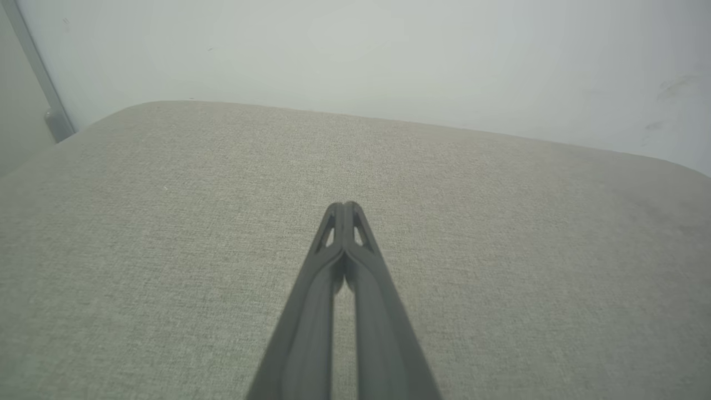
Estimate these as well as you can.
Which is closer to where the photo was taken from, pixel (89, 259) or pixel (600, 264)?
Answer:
Pixel (89, 259).
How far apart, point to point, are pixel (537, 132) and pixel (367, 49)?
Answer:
Around 0.455 m.
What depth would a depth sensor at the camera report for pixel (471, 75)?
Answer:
Around 0.580 m.
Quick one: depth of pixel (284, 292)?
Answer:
Around 0.182 m.
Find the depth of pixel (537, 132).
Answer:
Around 0.654 m.
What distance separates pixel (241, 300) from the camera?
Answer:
Around 0.175 m.
